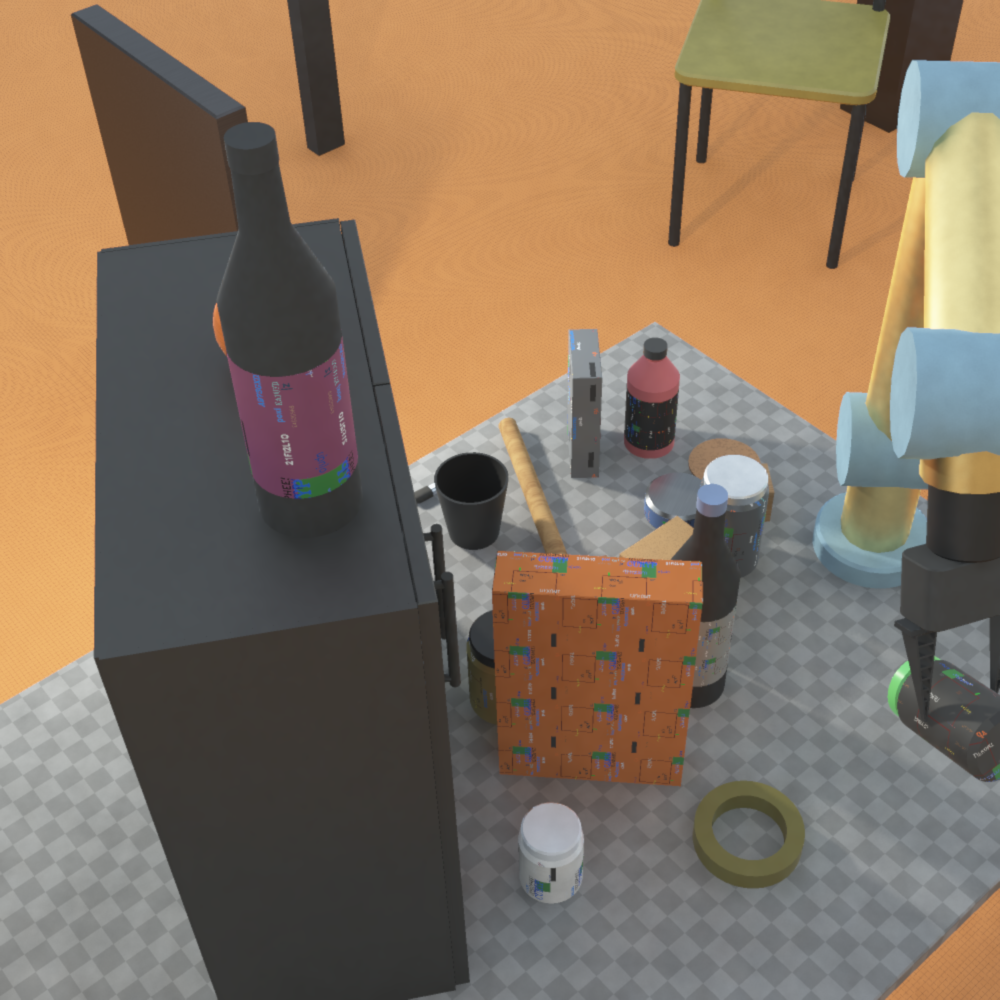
farther item, the cup at column 472, row 486 vs the bottle at column 285, row 353 - The cup.
point column 654, row 703/point column 525, row 465 closer to camera - Point column 654, row 703.
relative depth the can at column 671, row 498 wrt the jar at column 953, row 717 - 54 centimetres.
camera depth of point column 755, row 680 - 162 centimetres.
more distant of point column 427, row 402 / point column 932, row 295 - Point column 427, row 402.
